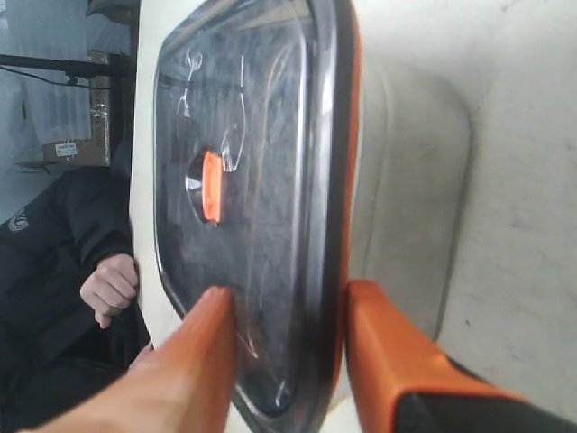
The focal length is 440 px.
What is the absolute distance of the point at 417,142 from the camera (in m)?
0.142

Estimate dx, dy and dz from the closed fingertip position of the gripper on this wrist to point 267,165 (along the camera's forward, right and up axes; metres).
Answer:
(0.004, -0.007, 0.043)

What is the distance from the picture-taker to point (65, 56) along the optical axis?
5.583 feet

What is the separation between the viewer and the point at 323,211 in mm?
103

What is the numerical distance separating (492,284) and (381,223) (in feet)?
0.165

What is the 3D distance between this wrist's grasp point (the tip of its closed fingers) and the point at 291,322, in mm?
7

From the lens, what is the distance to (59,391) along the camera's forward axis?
2.510 feet

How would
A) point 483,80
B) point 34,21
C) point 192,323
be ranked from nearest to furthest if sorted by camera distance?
point 192,323, point 483,80, point 34,21

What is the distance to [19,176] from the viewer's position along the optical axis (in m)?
1.746

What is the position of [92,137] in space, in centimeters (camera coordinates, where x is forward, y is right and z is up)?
(175.0, -76.2, 23.7)

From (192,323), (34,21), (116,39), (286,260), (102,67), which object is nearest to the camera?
(192,323)

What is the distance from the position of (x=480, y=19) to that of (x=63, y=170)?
1.867 meters

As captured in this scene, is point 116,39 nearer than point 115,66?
No

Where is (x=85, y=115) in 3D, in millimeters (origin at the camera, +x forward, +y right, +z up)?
(1724, -777, 316)

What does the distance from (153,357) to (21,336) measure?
0.870 m

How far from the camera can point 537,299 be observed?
14.2cm

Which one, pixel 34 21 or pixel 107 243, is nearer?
pixel 107 243

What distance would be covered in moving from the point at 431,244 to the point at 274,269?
68 millimetres

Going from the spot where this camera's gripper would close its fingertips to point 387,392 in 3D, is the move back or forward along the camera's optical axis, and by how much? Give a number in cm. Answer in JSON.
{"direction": "back", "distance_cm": 3.9}

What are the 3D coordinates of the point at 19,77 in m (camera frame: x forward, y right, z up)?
(1.642, -0.980, 0.443)

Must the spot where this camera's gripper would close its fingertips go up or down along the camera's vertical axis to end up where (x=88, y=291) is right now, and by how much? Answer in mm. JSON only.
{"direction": "down", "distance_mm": 113}

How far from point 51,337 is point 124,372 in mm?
143

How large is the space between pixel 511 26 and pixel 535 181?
5.3cm

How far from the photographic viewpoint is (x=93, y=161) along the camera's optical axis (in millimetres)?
1776

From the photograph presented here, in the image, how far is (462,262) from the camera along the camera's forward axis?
0.549 ft

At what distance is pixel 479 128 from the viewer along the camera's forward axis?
0.161m
